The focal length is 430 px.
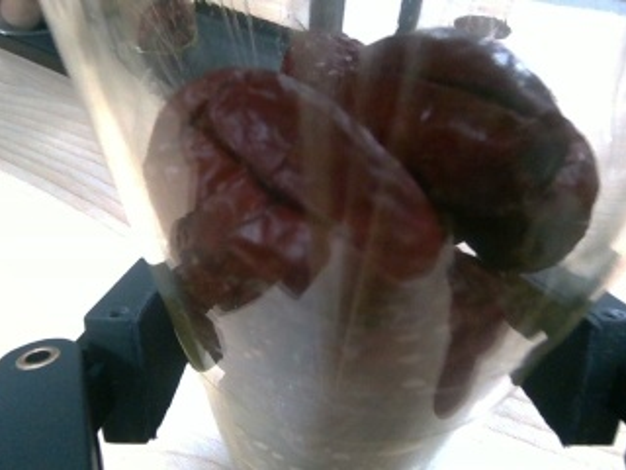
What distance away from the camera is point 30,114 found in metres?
0.229

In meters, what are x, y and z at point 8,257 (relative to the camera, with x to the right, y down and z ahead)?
(-0.118, 0.009, 0.161)

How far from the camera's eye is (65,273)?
0.519 ft

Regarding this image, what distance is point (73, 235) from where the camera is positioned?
17.1cm

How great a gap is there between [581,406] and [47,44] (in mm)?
323

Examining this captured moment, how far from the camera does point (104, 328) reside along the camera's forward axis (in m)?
0.066

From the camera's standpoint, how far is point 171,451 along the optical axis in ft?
0.315

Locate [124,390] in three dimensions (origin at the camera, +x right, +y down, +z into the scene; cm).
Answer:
(-3.1, 2.6, 6.9)

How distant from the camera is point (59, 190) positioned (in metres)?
0.188

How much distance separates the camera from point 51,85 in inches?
9.88

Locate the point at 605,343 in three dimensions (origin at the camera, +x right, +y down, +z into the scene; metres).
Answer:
(0.047, 0.017, 0.068)

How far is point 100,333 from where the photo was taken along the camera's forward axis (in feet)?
0.218

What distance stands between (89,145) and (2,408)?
0.619 feet

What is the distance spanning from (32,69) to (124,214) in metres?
0.159

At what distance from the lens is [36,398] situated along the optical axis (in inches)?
2.09
